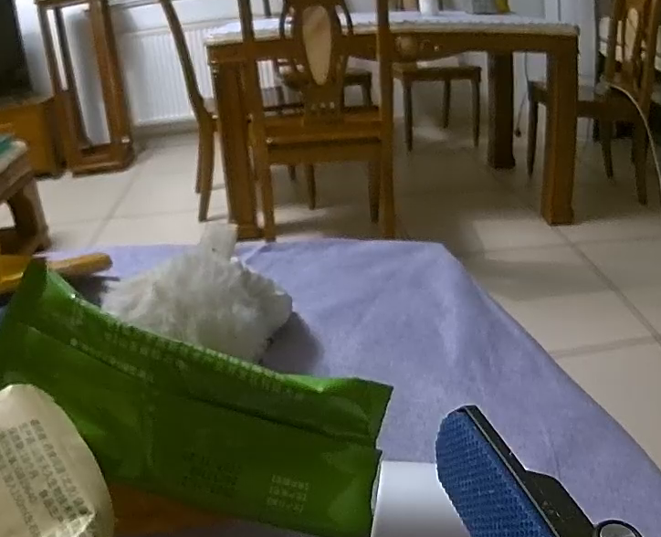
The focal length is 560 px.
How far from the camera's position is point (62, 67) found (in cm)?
289.7

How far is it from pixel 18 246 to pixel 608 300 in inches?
82.60

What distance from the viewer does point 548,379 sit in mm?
262

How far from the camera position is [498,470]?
0.089m

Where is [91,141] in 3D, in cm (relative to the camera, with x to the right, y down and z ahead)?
(-142.3, -78.4, 315.8)

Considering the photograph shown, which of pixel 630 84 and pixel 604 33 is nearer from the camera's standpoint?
pixel 630 84

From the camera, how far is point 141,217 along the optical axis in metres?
2.354

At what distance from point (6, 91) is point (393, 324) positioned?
10.932 feet

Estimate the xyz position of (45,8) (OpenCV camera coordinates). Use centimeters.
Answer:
(-149.3, -144.9, 258.0)

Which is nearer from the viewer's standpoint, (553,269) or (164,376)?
(164,376)

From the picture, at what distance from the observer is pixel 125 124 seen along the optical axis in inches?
121.22

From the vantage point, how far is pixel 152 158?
3.118 m

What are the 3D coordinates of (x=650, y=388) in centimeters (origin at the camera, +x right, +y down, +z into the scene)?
(86.6, 30.6, 130.6)

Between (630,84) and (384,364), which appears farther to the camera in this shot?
(630,84)

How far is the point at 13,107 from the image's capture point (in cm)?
278.1

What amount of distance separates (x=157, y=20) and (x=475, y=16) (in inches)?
76.89

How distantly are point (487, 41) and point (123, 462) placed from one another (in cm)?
201.6

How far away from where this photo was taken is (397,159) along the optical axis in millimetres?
2917

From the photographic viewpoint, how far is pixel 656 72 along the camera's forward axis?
2434 millimetres

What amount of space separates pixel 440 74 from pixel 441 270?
288.9cm

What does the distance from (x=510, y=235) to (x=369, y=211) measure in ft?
1.932

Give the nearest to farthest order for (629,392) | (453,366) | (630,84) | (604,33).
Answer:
(453,366) → (629,392) → (630,84) → (604,33)

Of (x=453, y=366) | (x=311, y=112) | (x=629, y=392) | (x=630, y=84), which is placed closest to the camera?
(x=453, y=366)
